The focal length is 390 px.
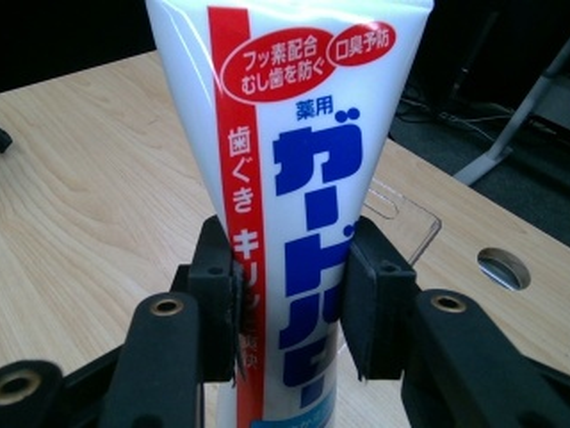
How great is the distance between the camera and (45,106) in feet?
1.486

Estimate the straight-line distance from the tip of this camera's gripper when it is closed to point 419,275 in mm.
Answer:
289

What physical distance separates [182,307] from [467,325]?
0.157 feet

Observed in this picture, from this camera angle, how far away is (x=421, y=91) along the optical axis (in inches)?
77.38

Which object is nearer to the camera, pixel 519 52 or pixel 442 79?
pixel 519 52

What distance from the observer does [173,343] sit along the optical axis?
0.058 metres

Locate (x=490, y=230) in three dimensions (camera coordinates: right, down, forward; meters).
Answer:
(0.217, 0.018, 0.427)

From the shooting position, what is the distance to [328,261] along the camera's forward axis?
0.281 ft

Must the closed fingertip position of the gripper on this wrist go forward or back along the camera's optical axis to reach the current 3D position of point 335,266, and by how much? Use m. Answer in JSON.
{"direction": "back", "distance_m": 0.026}

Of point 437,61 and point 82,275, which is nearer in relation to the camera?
point 82,275

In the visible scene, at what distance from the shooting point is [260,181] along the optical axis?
0.244 ft

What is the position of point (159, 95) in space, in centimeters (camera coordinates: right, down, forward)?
(-16.8, -15.8, 50.4)

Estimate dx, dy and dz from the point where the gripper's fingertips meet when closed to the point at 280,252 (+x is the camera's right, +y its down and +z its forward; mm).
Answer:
(-1, 2, -31)

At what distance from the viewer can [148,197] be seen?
38.0cm

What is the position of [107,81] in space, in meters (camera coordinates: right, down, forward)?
(-0.243, -0.182, 0.510)

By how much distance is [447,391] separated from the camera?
58mm

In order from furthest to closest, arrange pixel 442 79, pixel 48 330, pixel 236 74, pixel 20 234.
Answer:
pixel 442 79 → pixel 20 234 → pixel 48 330 → pixel 236 74

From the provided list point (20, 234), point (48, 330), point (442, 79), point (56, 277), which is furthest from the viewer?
point (442, 79)

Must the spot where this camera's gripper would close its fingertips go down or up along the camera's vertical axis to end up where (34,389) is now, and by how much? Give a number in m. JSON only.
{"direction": "down", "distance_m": 0.018}

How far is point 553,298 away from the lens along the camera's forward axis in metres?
0.377

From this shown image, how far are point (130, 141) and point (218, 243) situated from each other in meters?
0.396

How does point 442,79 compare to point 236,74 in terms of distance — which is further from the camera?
point 442,79

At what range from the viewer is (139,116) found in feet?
1.530

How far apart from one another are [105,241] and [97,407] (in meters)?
0.306

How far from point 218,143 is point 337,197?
0.087 ft

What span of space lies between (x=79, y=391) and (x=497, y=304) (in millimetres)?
380
